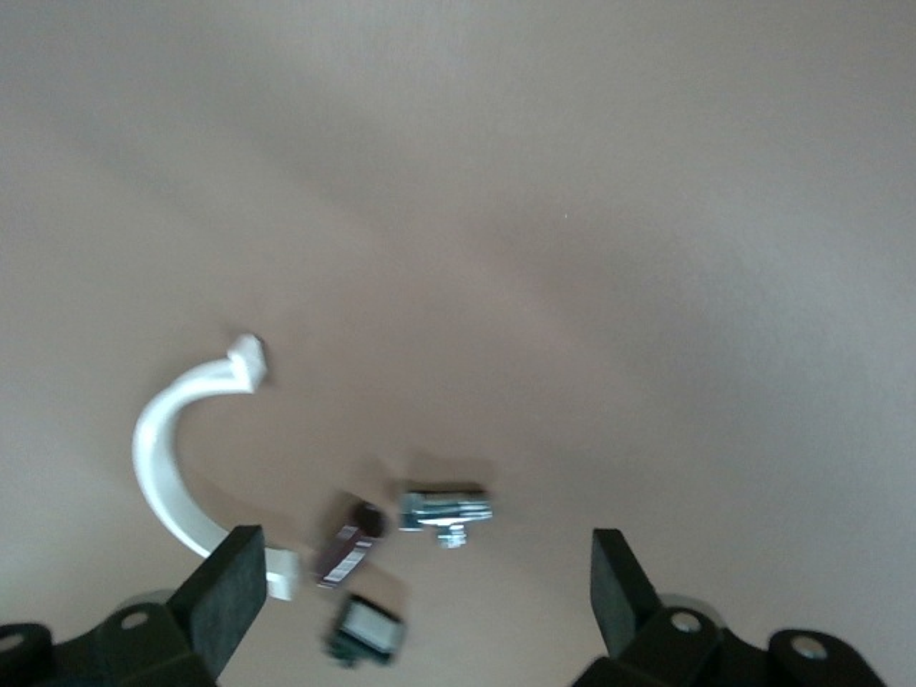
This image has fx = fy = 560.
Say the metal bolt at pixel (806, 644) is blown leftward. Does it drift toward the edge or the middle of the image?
The middle.

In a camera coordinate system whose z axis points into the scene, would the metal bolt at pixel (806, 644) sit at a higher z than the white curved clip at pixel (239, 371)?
No.

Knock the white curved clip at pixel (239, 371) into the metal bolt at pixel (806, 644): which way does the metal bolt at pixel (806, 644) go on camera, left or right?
Right.

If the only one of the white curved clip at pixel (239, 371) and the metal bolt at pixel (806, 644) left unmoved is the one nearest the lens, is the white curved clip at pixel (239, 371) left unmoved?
No.

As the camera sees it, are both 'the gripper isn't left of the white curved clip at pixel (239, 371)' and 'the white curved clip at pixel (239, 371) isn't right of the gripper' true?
Yes.

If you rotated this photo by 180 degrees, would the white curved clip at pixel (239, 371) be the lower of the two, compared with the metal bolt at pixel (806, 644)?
Yes.

